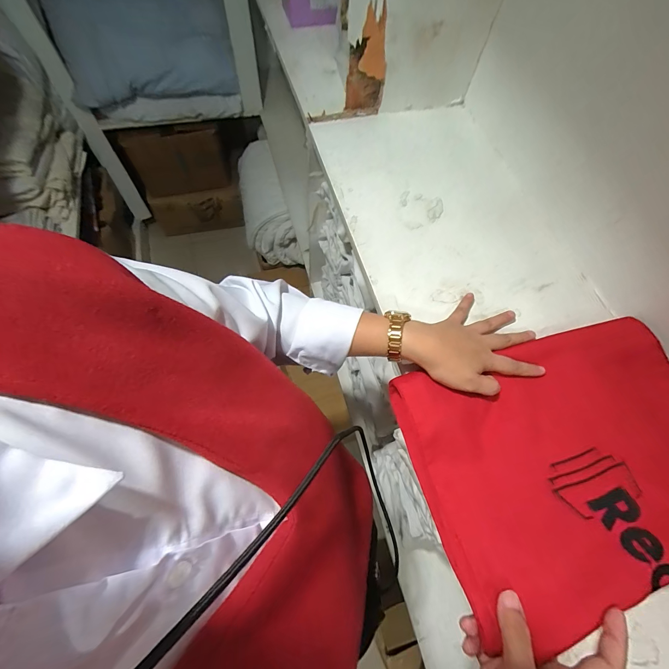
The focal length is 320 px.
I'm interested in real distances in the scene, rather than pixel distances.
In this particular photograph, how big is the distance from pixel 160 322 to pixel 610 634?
40.8 cm

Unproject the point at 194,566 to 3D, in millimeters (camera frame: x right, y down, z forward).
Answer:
(-75, 124, 171)

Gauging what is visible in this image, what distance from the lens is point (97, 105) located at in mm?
1281

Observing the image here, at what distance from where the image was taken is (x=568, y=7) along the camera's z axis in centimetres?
51.7

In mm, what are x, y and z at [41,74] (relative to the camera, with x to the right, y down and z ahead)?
(-1018, -903, 1111)

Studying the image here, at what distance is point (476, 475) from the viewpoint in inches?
12.88

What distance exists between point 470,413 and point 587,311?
0.769ft

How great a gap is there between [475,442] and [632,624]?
0.20 m

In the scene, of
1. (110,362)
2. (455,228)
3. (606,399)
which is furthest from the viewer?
(455,228)

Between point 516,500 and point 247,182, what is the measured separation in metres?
1.47

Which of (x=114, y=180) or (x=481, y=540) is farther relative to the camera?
(x=114, y=180)

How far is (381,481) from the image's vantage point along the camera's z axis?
0.72 m

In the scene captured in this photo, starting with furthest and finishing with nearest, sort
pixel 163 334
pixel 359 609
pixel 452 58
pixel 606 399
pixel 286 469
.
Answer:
pixel 452 58
pixel 606 399
pixel 359 609
pixel 286 469
pixel 163 334

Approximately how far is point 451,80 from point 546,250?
358 millimetres

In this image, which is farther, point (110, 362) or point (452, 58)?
point (452, 58)

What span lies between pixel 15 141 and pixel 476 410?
1412mm

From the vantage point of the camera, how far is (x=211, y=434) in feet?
0.65

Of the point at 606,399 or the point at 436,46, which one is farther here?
the point at 436,46

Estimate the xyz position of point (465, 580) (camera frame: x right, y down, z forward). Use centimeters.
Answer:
(11.3, 21.3, 27.7)

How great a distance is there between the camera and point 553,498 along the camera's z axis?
1.049 ft

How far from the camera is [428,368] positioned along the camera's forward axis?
34.7 cm

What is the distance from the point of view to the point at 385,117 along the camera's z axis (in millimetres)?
588

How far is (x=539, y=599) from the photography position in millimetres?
269
